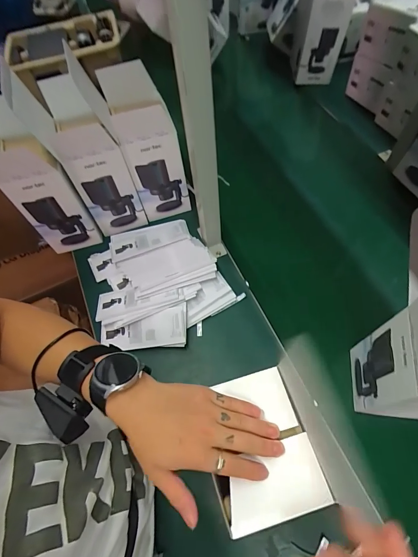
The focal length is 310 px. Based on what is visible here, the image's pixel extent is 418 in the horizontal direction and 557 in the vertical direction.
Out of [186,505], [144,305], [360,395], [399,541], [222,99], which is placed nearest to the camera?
[399,541]

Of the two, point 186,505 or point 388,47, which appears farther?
point 388,47

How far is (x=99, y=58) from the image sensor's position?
61.6 centimetres

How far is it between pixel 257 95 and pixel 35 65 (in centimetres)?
78.8

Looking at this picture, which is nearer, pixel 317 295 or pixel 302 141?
pixel 317 295

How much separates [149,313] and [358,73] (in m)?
0.915

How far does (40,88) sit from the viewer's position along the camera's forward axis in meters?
0.620

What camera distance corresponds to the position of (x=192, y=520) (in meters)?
0.295

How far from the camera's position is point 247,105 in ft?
3.880

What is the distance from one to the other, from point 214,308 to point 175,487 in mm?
400

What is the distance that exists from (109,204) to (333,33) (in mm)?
813

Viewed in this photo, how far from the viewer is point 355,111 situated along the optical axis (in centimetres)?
96.9

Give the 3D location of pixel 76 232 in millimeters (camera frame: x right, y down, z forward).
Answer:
(-310, -106, 730)

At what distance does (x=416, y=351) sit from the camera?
38.1 centimetres

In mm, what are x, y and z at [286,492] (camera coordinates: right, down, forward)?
(83, 227, 327)

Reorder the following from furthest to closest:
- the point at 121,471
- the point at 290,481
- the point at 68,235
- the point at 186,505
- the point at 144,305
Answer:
1. the point at 68,235
2. the point at 144,305
3. the point at 121,471
4. the point at 290,481
5. the point at 186,505

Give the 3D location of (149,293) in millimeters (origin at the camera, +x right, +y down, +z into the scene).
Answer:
(-128, 32, 666)

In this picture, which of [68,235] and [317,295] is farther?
[317,295]

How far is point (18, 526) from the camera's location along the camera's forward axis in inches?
10.02

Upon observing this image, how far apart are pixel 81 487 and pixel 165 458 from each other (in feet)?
0.324

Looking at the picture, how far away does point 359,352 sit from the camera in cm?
57.3

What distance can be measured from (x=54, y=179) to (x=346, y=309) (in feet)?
3.047

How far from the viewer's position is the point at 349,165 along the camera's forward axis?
3.520 ft
